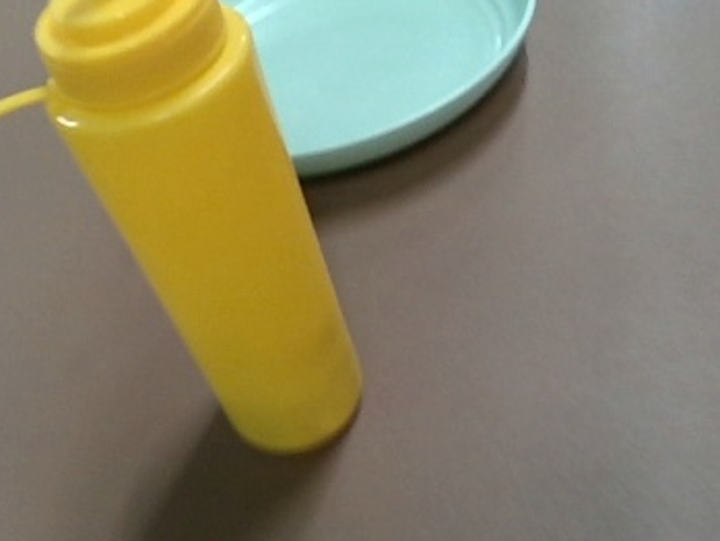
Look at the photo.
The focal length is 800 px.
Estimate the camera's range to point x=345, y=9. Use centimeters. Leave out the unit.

42.3

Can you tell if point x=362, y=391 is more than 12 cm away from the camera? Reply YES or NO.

YES

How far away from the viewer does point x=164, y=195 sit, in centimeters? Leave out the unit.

17.0

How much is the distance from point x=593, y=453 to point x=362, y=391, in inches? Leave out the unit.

2.9

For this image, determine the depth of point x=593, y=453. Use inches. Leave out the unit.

9.1

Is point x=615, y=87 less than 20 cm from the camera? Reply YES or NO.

NO

